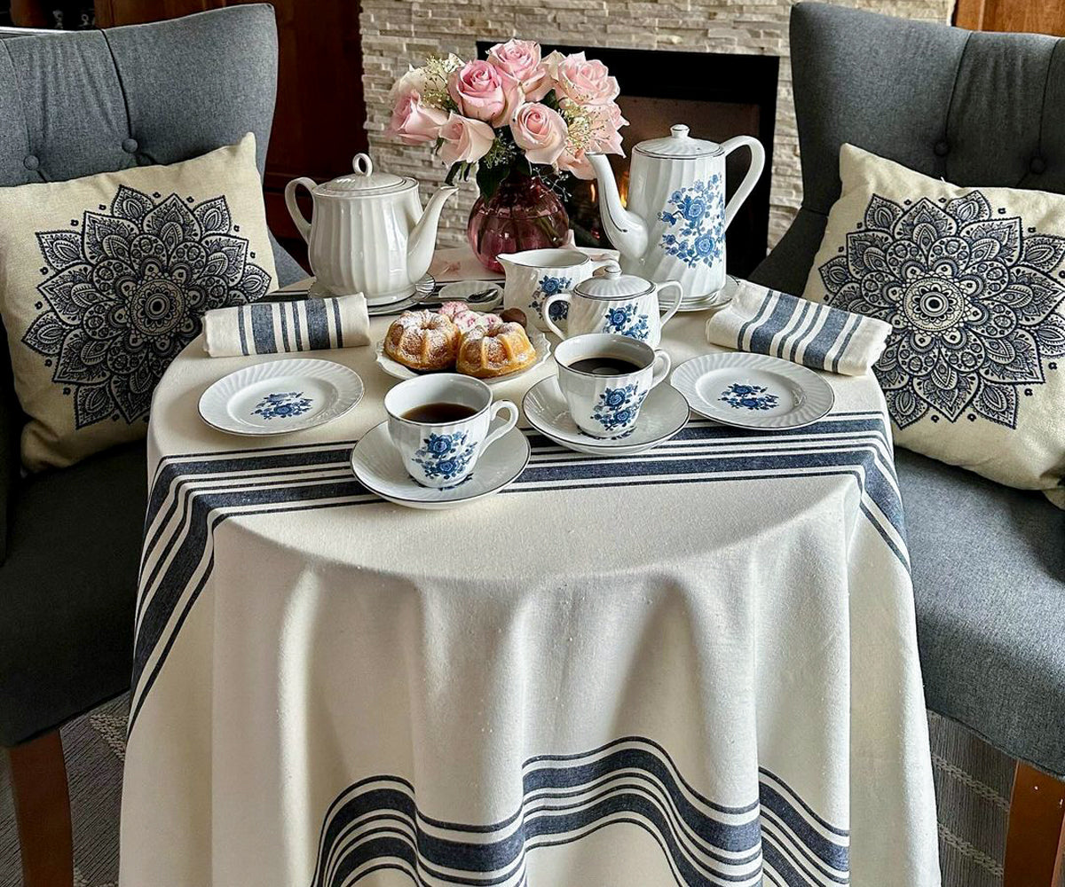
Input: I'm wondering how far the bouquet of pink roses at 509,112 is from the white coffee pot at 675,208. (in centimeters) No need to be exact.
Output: 20
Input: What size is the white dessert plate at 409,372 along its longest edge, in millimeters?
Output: 170
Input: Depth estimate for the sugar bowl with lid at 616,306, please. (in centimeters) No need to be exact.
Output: 151
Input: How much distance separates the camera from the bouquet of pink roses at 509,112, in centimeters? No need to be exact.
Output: 167
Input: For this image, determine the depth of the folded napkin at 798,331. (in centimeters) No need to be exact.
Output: 157
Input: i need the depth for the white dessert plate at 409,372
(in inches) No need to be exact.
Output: 60
